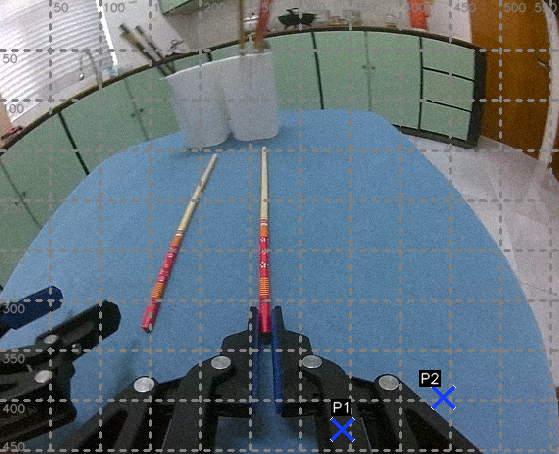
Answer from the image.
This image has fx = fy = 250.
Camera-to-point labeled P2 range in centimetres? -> around 7.8 centimeters
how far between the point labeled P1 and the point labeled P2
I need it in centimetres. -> around 7.9 centimeters
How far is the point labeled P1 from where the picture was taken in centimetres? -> around 4.4 centimeters
